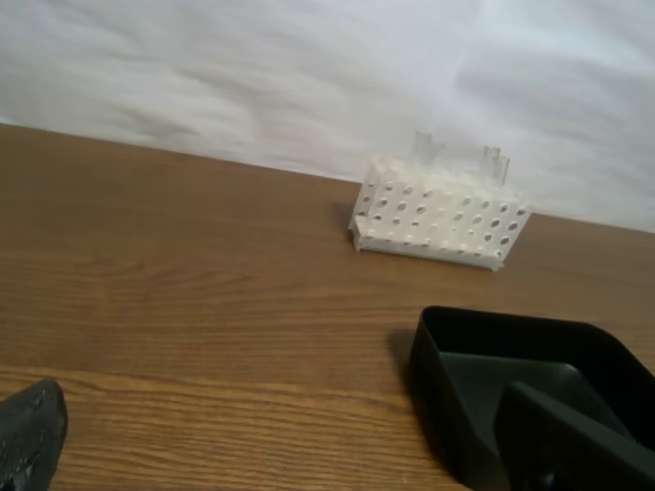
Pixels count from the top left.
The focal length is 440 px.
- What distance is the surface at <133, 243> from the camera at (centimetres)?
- 40.0 cm
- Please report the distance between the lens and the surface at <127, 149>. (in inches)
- 22.1 in
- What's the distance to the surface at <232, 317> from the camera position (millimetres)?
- 356 mm
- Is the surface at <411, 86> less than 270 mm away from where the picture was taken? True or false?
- false
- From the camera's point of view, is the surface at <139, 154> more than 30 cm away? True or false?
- true
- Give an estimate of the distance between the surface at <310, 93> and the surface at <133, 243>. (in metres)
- 0.314 m
